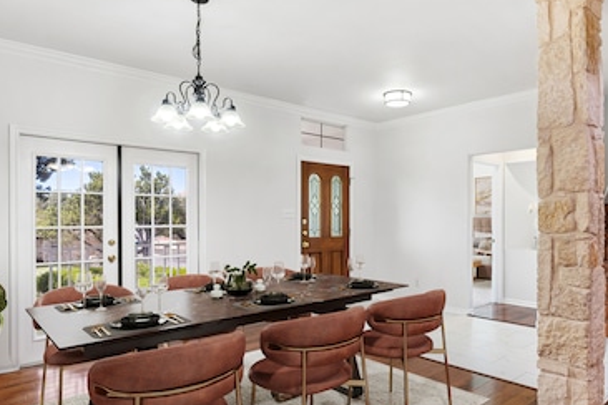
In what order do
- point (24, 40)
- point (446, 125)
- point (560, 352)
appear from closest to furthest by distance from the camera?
point (560, 352) → point (24, 40) → point (446, 125)

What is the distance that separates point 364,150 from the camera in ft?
22.1

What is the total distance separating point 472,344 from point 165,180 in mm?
3547

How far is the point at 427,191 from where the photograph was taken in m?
6.14

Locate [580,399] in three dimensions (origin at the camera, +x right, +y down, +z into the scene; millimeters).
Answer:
(1692, 1202, 2550)

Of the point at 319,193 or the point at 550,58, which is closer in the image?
the point at 550,58

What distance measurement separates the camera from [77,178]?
14.1 feet

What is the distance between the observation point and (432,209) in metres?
6.07

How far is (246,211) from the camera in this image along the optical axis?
17.4 feet

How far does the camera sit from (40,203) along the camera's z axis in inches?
162

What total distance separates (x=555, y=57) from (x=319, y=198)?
3.83 metres

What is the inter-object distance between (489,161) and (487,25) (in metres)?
3.59

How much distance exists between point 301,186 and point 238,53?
2.25 metres

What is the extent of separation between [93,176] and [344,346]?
322cm

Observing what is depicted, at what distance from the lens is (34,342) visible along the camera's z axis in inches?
157

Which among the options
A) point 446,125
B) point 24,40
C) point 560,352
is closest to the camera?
point 560,352

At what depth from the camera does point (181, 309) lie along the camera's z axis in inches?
100

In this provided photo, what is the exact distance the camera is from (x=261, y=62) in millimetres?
4268

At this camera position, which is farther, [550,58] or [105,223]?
[105,223]

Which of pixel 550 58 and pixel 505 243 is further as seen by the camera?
pixel 505 243

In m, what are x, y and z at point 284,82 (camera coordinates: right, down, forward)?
(-0.18, -1.27, 4.88)

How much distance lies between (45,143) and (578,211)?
4.23 metres

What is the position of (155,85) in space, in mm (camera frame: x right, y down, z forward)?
(-1459, -1158, 4672)
